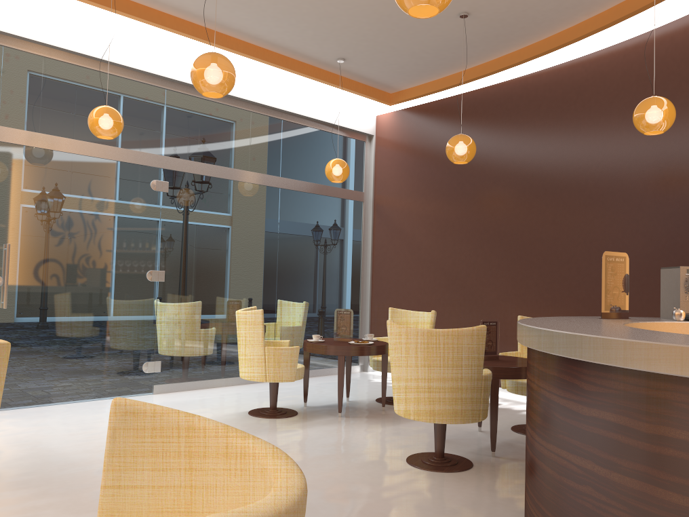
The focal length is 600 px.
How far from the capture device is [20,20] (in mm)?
5650

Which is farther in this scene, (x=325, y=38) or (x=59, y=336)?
(x=325, y=38)

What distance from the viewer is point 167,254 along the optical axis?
6733 millimetres

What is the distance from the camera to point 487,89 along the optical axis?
7531 mm

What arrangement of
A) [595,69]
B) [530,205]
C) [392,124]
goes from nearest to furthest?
1. [595,69]
2. [530,205]
3. [392,124]

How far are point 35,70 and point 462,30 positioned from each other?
432 cm

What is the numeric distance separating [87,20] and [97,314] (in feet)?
9.77

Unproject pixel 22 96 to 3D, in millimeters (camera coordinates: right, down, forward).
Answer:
(-3068, -1542, 5735)

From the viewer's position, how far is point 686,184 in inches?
212

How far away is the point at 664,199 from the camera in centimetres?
559

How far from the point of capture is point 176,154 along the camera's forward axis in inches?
269

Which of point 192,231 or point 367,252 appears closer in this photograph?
point 192,231

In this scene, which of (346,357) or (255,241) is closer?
(346,357)

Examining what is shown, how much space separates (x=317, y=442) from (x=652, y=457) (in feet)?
10.4

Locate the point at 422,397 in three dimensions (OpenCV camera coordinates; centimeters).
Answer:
(53, 94, 407)

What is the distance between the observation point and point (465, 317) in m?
7.60

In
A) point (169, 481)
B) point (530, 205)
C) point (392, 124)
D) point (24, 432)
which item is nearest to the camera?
point (169, 481)

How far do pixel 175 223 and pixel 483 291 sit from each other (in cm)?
377

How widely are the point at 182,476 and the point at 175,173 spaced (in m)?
6.07

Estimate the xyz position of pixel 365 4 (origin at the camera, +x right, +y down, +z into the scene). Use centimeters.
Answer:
(20, -248, 587)

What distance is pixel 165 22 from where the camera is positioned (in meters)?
6.19

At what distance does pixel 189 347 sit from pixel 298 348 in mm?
1894

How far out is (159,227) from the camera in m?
6.68
